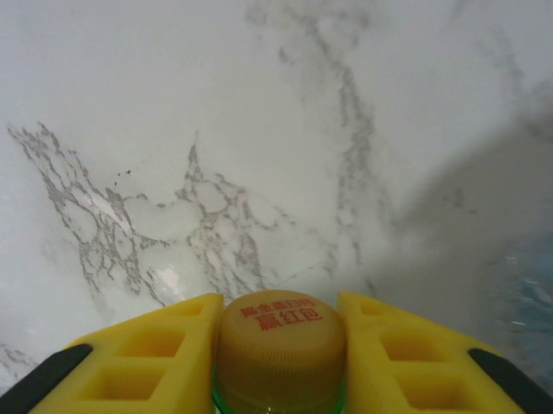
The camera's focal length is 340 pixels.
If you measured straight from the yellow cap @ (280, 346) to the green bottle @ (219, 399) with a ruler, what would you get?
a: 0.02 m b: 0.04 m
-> a: 0.02 m
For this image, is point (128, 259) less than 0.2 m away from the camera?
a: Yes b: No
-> a: Yes
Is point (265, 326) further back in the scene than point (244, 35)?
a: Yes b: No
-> b: No
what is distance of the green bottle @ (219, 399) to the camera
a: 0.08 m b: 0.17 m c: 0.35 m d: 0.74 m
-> a: 0.08 m
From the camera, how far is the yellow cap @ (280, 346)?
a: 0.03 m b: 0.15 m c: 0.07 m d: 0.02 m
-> c: 0.07 m
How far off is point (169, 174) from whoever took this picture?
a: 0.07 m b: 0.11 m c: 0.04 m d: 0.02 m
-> b: 0.11 m
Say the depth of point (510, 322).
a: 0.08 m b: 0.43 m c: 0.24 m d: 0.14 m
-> d: 0.14 m
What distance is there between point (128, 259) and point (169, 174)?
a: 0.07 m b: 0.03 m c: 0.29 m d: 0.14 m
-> b: 0.03 m
